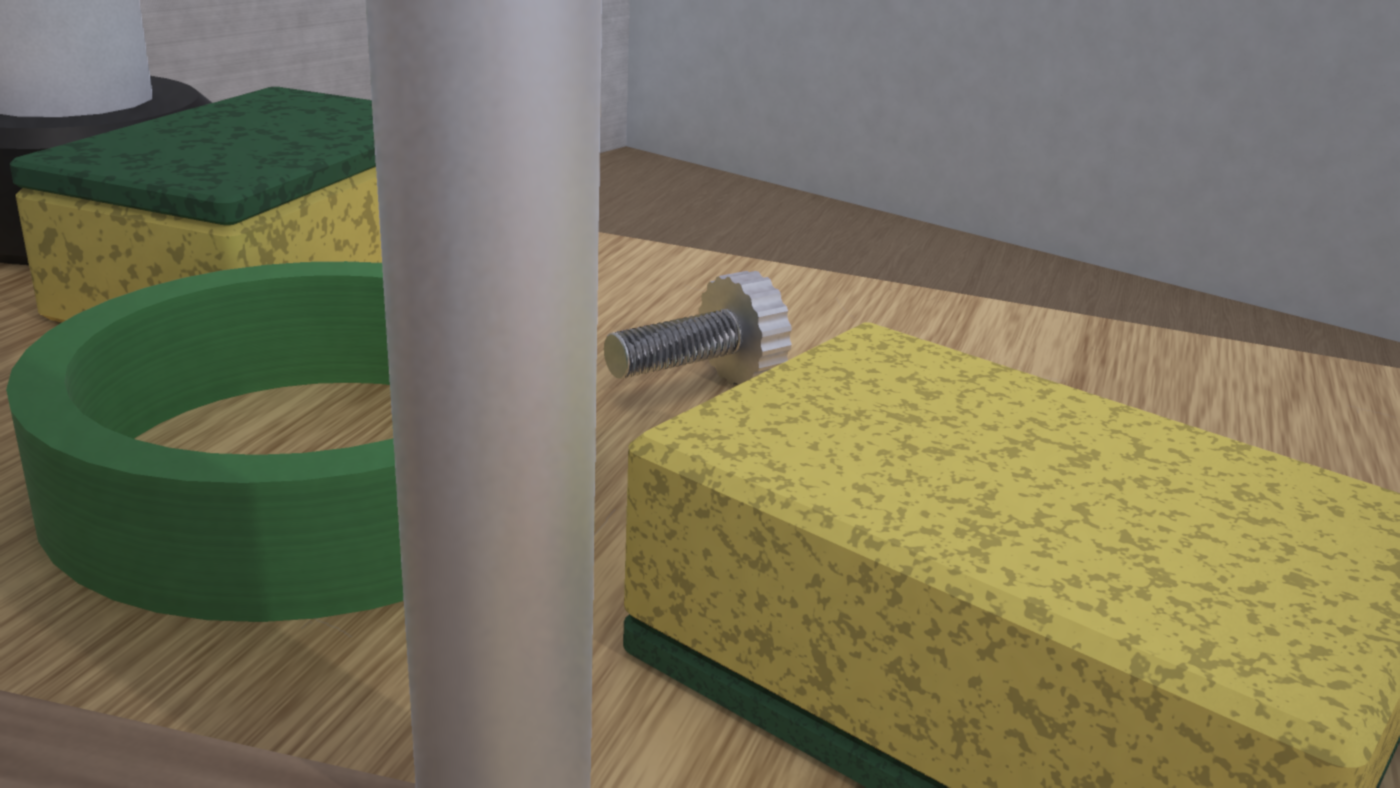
I wonder if point 1126,770 is further away from the camera than the bolt at 719,335.

no

So how far away from us is the sponge at 200,196 in this picture? Use m.

0.254

depth of point 559,298
Use m.

0.111

Let me know whether point 813,274 is farther from the camera than 0.5 m.

no

Determine whether point 484,274 or point 1343,310 is closer to the camera.

point 484,274

From where this photo was taken, how far away is point 1084,450? Use m.

0.173

